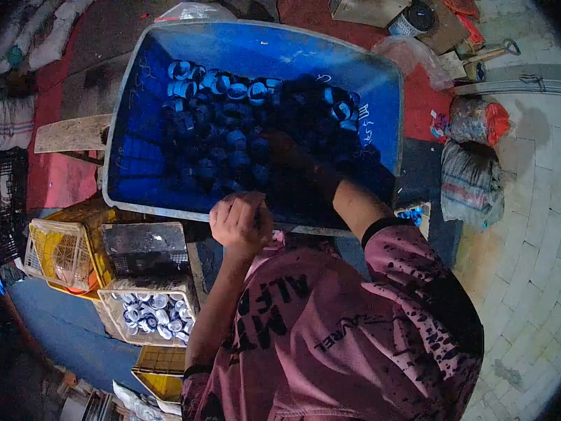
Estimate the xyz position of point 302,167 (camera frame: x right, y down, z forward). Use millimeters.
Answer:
(60, -116, 568)

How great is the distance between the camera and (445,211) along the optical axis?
1408mm

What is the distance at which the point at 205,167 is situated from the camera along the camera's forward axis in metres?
0.535

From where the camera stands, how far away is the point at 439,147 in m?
1.395

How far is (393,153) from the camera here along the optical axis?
0.419 meters

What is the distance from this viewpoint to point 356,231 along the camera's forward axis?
374mm

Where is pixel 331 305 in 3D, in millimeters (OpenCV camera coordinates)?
(65, 120, 249)

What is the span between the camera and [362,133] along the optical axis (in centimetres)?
55.7

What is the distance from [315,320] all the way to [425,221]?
160.6 centimetres

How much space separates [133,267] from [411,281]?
1075 mm

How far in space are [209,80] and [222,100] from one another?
75 mm

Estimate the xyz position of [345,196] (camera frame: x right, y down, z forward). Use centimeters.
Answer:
(11.8, -2.6, 38.2)

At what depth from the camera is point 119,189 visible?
1.364ft

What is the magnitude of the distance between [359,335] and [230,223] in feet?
0.817

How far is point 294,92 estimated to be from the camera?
1.883ft

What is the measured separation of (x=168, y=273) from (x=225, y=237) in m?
0.708

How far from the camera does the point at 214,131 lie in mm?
532
